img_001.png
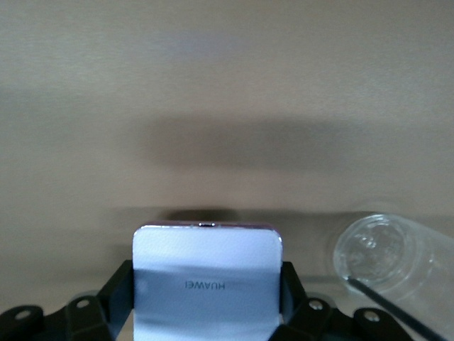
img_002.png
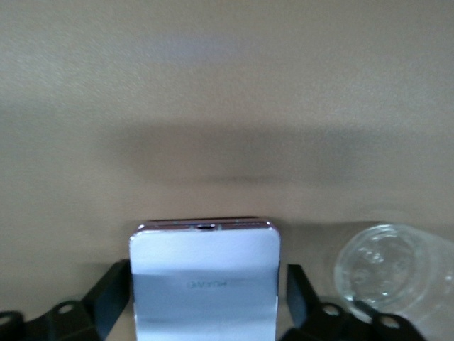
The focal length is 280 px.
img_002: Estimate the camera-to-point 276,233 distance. 13.7 centimetres
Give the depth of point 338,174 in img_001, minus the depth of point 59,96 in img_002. 5.0 centimetres
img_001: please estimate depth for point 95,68 14.4 centimetres
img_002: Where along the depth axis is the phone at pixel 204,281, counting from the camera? 13.8 centimetres
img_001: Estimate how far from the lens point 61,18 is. 13.6 centimetres
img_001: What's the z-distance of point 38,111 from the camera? 14.5 centimetres
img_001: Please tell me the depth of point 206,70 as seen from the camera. 15.0 centimetres
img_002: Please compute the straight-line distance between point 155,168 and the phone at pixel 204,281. 6.2 centimetres
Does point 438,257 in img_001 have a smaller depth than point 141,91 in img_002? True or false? False
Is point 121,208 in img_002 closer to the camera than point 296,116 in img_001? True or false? True
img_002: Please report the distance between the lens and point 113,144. 13.2 centimetres
